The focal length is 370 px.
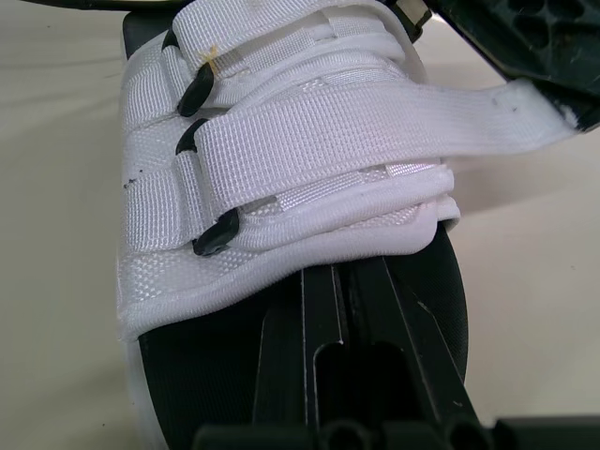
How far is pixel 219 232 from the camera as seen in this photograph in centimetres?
7.7

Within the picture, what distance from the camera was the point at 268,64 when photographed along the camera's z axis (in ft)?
0.297

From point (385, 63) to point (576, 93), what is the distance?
4.8cm

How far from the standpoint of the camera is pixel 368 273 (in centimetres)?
7.0

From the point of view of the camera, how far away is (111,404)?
0.290 feet

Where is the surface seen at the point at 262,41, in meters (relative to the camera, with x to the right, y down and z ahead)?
(-0.010, -0.047, 0.092)

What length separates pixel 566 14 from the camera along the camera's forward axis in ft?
0.277

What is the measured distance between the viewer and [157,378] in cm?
7.8

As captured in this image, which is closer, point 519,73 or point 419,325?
point 419,325

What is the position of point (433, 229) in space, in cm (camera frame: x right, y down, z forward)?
(3.0, 0.0, 8.1)

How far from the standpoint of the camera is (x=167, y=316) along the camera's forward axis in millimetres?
77

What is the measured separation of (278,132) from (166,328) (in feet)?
0.165

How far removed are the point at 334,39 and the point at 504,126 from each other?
0.048 m

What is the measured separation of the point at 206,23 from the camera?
96 millimetres

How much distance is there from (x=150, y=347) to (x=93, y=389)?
0.025 meters

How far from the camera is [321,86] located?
0.279 ft

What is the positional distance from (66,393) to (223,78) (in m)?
0.088

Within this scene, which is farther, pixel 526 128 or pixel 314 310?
pixel 526 128

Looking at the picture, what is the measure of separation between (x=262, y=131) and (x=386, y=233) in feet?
0.113

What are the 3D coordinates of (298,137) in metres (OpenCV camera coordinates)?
(-0.001, -0.019, 0.078)
